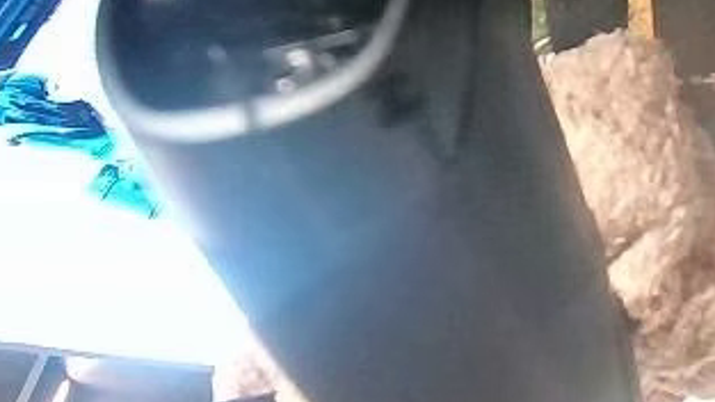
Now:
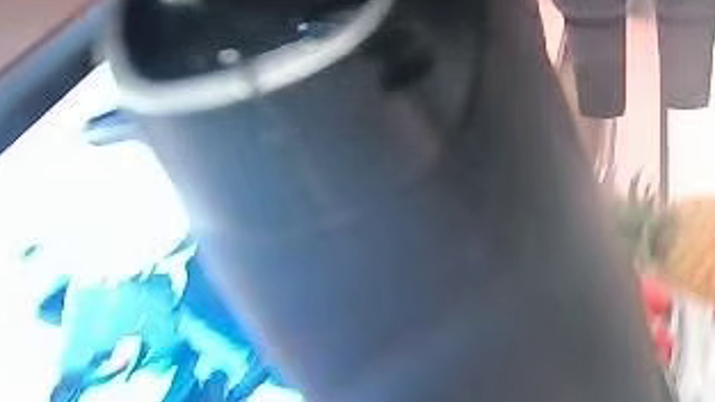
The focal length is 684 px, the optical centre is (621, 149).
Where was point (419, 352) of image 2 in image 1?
on the gripper
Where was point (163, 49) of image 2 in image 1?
on the gripper
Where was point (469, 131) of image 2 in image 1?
on the gripper
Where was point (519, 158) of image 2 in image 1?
on the gripper
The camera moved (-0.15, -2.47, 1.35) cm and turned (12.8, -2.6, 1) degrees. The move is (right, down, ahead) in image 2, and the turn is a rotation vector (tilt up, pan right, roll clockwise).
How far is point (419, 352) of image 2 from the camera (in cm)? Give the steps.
Same point in image 1: it moves with the camera, so can't triangulate
Depth by eye: about 7.0 cm
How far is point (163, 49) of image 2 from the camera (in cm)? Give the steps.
Same point in image 1: it moves with the camera, so can't triangulate
Depth by eye: about 5.5 cm
